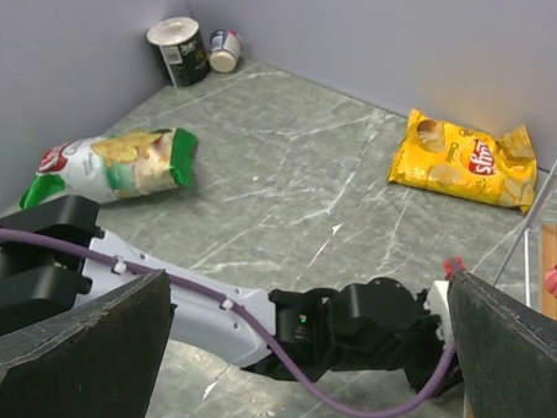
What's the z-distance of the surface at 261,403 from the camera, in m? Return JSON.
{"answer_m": 0.603}
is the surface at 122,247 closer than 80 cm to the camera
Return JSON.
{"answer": true}
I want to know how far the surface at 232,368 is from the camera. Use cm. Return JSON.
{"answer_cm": 63.8}
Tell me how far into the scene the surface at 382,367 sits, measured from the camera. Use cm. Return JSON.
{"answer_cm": 49.1}
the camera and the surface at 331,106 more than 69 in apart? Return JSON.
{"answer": false}
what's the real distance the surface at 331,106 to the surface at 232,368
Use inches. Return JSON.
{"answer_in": 21.3}
